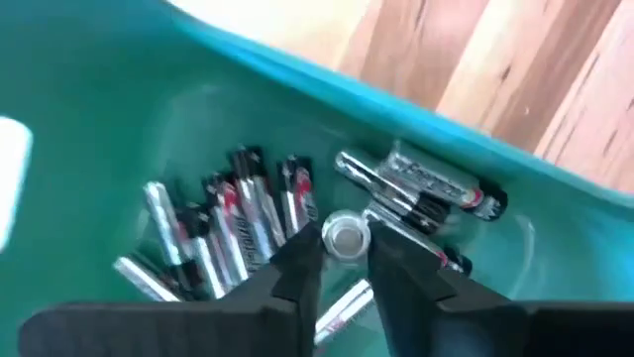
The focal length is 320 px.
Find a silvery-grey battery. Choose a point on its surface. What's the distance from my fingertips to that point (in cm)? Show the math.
Where the fingertips would meet: at (349, 237), depth ~ 11.0 cm
Silvery-grey battery: at (346, 236), depth ~ 9.5 cm
Forward = object depth - fingertip depth = 9.5 - 11.0 = -1.5 cm
Right of the fingertips ~ -0.2 cm
Down from the fingertips ~ -0.3 cm
Total distance = sqrt(forward**2 + right**2 + down**2) = sqrt((-1.5)**2 + (-0.2)**2 + (-0.3)**2) = 1.5 cm
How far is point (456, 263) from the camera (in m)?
0.131
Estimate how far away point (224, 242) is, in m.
0.135
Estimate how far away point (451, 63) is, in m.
0.129
